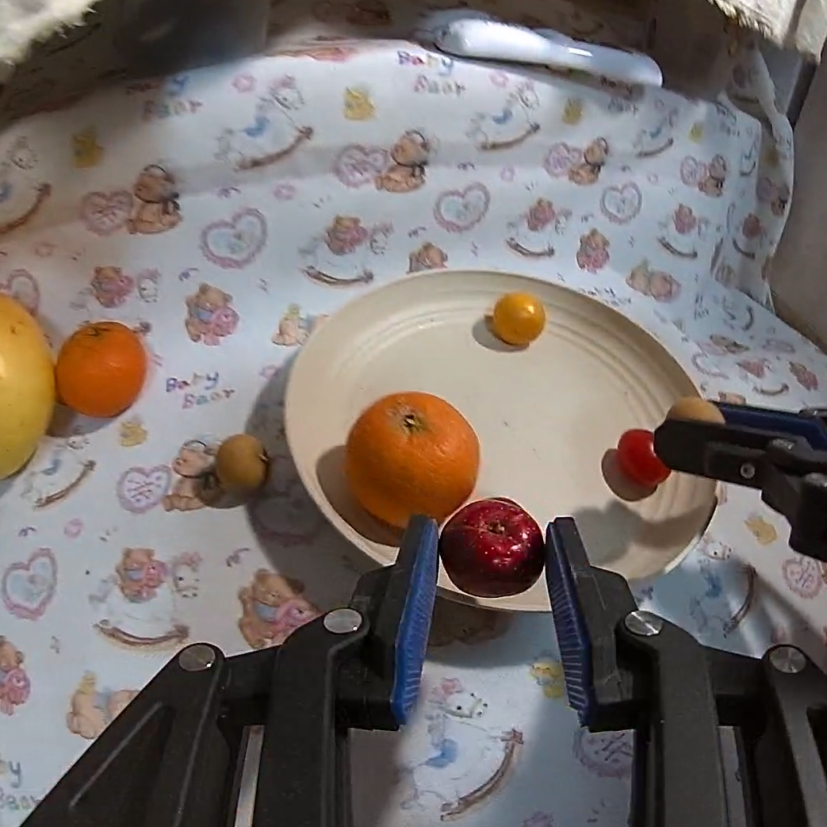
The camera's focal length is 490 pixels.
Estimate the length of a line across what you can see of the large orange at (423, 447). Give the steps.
True span ~ 5.0 cm
Edge pixels: (356, 505), (462, 415)
Span in pixels = sqrt((462 - 356)**2 + (505 - 415)**2) = 139 px
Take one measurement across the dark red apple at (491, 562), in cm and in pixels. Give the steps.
True span ~ 2.7 cm
Edge pixels: (491, 498), (491, 598)
Span in pixels = 598 - 498 = 100 px
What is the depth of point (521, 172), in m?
0.275
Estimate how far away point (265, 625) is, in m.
0.147
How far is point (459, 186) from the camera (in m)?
0.263
